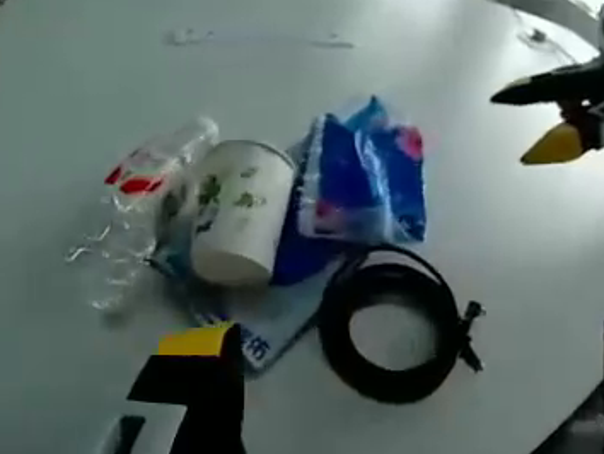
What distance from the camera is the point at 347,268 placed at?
27.0 cm

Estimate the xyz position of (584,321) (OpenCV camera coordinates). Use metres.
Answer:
(0.271, 0.109, 0.274)

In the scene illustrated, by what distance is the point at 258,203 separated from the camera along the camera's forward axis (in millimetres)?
223

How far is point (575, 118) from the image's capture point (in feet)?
0.704

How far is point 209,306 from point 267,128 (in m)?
0.200

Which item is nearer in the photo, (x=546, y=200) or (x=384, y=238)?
(x=384, y=238)

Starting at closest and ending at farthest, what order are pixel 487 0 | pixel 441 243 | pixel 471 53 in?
pixel 441 243 < pixel 471 53 < pixel 487 0

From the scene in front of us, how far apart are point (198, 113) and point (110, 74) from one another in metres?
0.150

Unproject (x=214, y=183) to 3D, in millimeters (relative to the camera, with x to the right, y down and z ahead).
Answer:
(-58, -26, 230)

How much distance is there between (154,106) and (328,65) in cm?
25.1

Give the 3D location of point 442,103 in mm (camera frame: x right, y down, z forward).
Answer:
(201, -180, 475)

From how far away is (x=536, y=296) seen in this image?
28.9 cm

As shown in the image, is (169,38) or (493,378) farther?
(169,38)

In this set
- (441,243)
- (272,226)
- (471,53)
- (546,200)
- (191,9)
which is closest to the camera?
(272,226)

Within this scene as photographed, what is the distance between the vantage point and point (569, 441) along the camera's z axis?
7.84 inches

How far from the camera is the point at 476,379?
0.777ft

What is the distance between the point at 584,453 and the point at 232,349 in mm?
287

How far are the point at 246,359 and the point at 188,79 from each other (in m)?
0.323

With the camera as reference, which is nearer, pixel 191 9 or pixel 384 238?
pixel 384 238

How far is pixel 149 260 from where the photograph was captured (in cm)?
23.6

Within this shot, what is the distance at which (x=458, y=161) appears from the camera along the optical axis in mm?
393

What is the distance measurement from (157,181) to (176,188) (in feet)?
0.066

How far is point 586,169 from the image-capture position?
45.0cm
